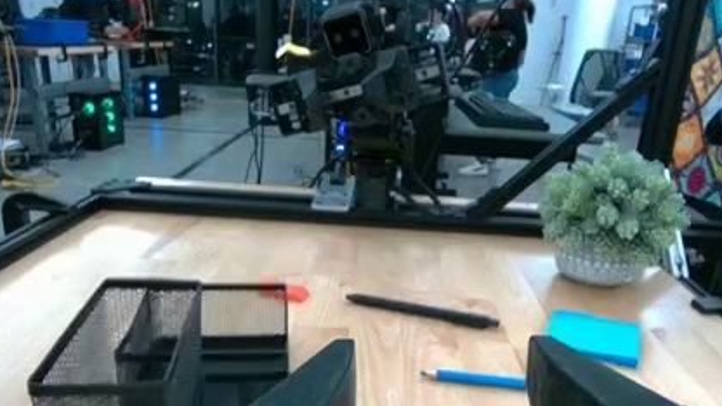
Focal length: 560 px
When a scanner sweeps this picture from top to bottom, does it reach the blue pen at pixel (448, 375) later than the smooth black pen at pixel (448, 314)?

yes

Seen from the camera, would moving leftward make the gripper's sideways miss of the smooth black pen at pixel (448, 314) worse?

yes

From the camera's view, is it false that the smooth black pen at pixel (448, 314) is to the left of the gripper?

yes

